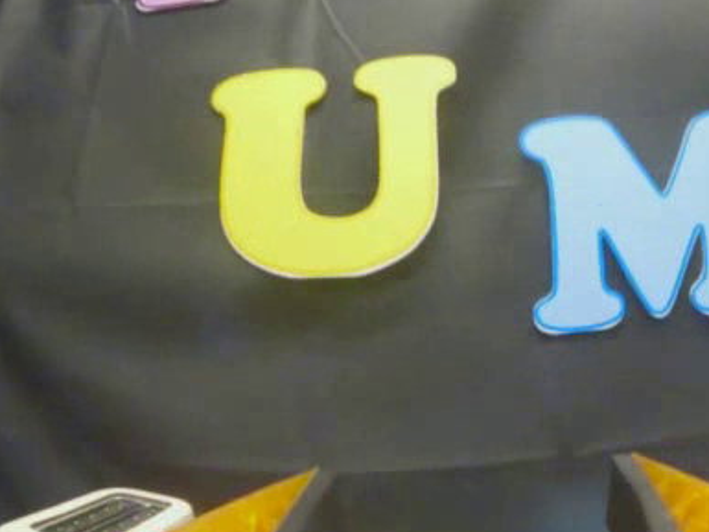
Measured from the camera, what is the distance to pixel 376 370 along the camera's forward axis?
2.481ft

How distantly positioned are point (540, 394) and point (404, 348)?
18.8 cm

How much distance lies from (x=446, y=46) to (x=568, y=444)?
66.2 cm

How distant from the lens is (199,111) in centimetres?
86.1

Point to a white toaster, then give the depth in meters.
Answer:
(87,525), 0.523 meters

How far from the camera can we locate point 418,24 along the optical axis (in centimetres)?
83.0

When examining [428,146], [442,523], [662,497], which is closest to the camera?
[662,497]

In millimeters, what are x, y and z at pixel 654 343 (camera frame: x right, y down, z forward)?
(382, 123, 687)

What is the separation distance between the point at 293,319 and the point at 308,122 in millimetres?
318

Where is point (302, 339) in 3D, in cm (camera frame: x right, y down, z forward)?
(-7.0, 11.1, 77.7)

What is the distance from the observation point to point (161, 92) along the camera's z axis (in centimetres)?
88.0

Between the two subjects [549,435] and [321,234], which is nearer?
[549,435]

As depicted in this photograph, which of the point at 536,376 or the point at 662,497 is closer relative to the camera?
the point at 662,497

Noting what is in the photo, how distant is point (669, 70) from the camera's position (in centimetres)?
73.7

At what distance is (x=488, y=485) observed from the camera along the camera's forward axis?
70.4cm

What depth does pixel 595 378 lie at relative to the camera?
2.291 feet

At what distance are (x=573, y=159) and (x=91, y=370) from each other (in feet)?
2.540

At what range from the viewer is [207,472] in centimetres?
77.9
